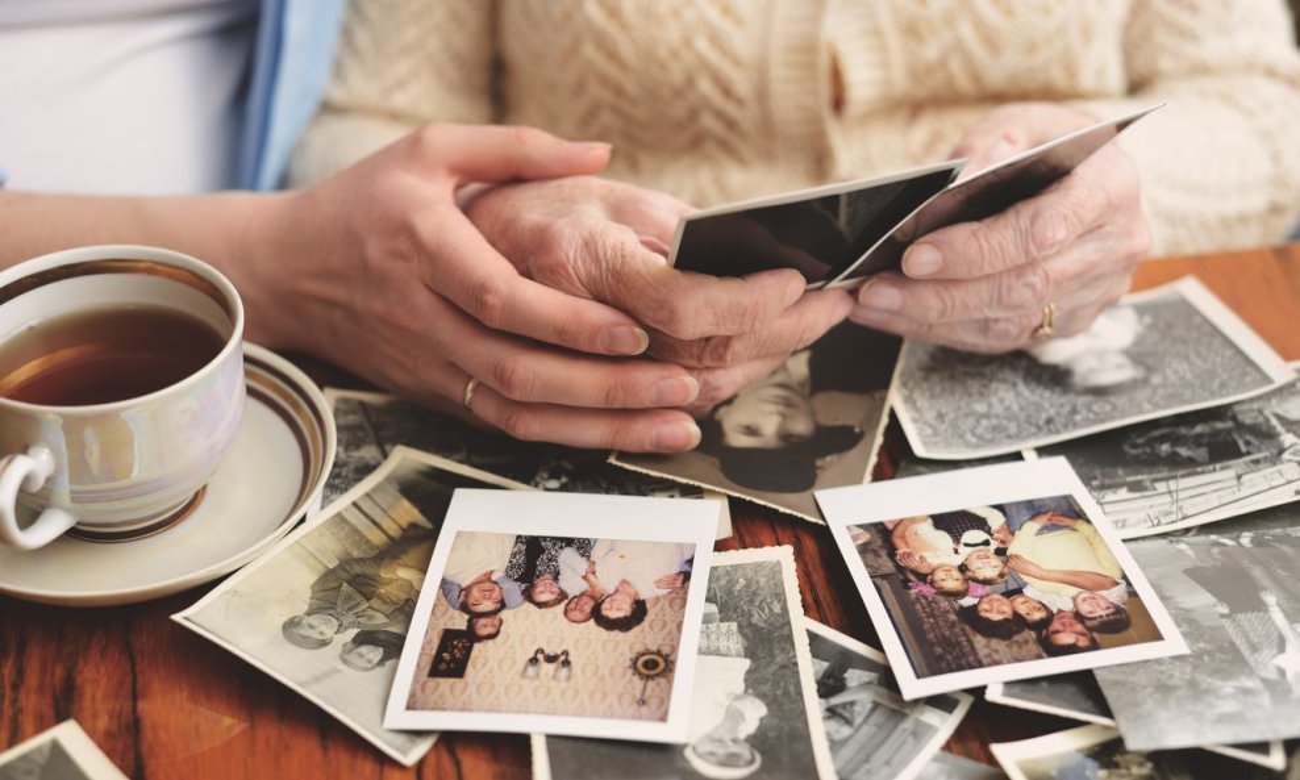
How wide does the hand have to open to take the instant photo with white border seen at (983,495)? No need to be exact. -> 8 centimeters
how long the scattered photograph seen at (479,451) in real life
No need to be exact. -> 14 centimeters
